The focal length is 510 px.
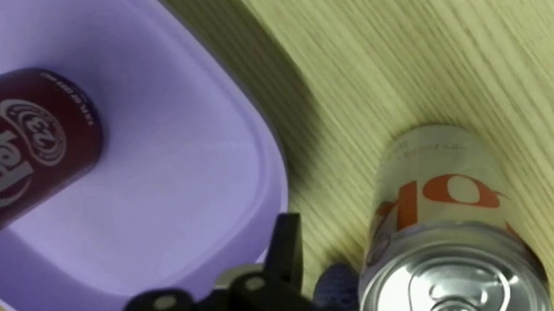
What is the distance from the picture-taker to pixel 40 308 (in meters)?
0.280

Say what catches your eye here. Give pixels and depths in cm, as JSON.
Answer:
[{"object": "Coke can", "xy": [454, 244], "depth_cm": 13.6}]

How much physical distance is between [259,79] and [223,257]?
95 millimetres

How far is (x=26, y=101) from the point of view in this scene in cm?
22.0

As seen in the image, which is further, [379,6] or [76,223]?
[76,223]

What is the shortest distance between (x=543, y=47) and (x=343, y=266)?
13.6 centimetres

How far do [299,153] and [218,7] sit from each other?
74mm

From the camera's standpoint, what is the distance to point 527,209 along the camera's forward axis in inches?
8.80

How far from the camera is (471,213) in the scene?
0.147m

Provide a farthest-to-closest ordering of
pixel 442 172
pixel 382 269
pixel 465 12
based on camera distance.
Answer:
pixel 465 12 > pixel 442 172 > pixel 382 269

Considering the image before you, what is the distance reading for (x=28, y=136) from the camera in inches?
8.32

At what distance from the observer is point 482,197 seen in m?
0.158

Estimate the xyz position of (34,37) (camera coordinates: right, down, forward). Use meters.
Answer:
(-0.110, -0.054, 0.255)

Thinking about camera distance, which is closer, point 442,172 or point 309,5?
point 442,172

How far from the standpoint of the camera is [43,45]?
10.05 inches

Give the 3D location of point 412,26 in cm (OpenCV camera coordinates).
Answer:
(5.7, -5.4, 21.0)

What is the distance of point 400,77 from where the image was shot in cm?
21.8

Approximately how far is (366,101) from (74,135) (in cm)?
12.8
